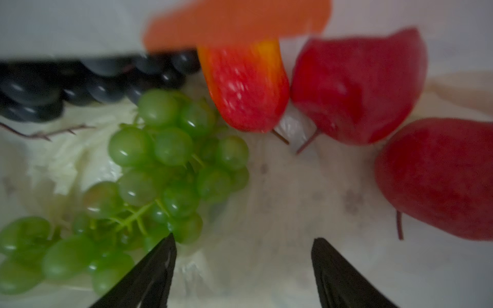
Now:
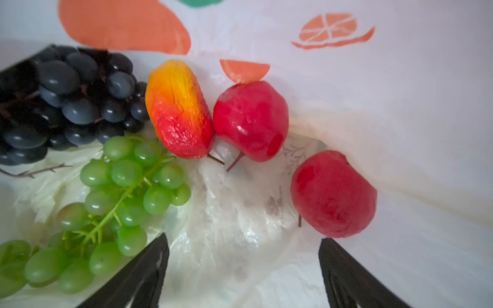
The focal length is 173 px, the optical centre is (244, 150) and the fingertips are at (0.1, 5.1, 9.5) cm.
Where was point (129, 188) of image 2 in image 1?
[175, 167]
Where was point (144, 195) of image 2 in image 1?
[197, 177]
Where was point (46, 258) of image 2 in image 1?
[70, 251]
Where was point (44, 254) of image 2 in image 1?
[68, 244]
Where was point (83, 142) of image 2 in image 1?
[109, 98]
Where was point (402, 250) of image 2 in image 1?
out of view
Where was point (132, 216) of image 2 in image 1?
[180, 204]
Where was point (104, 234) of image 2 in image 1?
[147, 224]
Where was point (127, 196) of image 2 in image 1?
[173, 177]
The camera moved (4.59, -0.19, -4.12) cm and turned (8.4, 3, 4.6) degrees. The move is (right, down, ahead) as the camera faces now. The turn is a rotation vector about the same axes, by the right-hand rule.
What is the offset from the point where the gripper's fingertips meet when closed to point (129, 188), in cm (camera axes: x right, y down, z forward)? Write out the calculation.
Same point in image 1: (175, 167)
Lens distortion: small
Without the rotation = (175, 167) rotated by (-8.4, -3, -4.6) degrees = (165, 200)
Disparity in x = 165 - 129 = 36 px
Pixels from centre = 165 - 244 = -79 px
Depth = (focal length * move right - pixels from centre * move ahead) / disparity = (173 * 4.59 - (-79) * (-4.12)) / 36 = (794.07 - 325.48) / 36 = 468.59 / 36 = 13.0 cm
Right of the camera: about -8.7 cm
Down from the camera: about 2.7 cm
Offset = (right, down, depth) - fingertips = (-8.7, 2.7, 13.0) - (0.1, 5.1, 9.5) = (-8.8, -2.4, 3.5) cm
Between the fingers? no
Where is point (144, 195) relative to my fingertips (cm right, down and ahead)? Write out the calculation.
Same point in image 1: (197, 177)
Lens distortion: small
Without the rotation = (197, 177) rotated by (-8.4, -3, -4.6) degrees = (189, 209)
Disparity in x = 189 - 144 = 45 px
Pixels from centre = 189 - 244 = -55 px
Depth = (focal length * move right - pixels from centre * move ahead) / disparity = (173 * 4.59 - (-55) * (-4.12)) / 45 = (794.07 - 226.6) / 45 = 567.47 / 45 = 12.6 cm
Right of the camera: about -7.3 cm
Down from the camera: about 3.1 cm
Offset = (right, down, depth) - fingertips = (-7.3, 3.1, 12.6) - (0.1, 5.1, 9.5) = (-7.4, -2.0, 3.1) cm
Between the fingers? no
